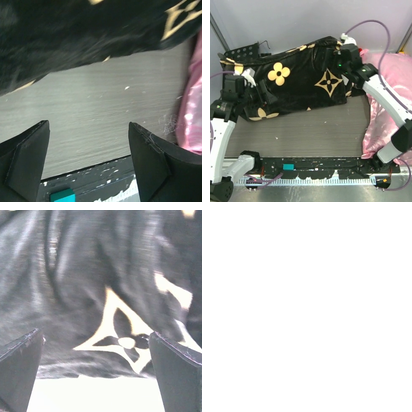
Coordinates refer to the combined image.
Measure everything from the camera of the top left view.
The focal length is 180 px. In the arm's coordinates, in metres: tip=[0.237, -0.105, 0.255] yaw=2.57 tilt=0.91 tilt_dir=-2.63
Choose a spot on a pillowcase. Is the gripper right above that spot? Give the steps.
Pillowcase: pixel (18, 42)
Where the gripper would land: (26, 100)
Gap right in the picture ≈ -0.045 m
Gap up in the picture ≈ 0.068 m
Picture right, in the arm's axes = (cos(yaw), sin(yaw)) = (cos(2.57), sin(2.57)) = (-0.841, 0.541)
Picture up, in the arm's axes = (-sin(yaw), cos(yaw)) = (-0.541, -0.841)
Move = gap right * picture right + gap up * picture up = -0.045 * (-0.841, 0.541) + 0.068 * (-0.541, -0.841) = (0.001, -0.082) m
New position = tip + move = (0.237, -0.105) + (0.001, -0.082) = (0.238, -0.187) m
Length of the move = sqrt(0.001^2 + (-0.082)^2) = 0.082 m
Lined up (within 0.02 m)? 0.082 >= 0.02, so no
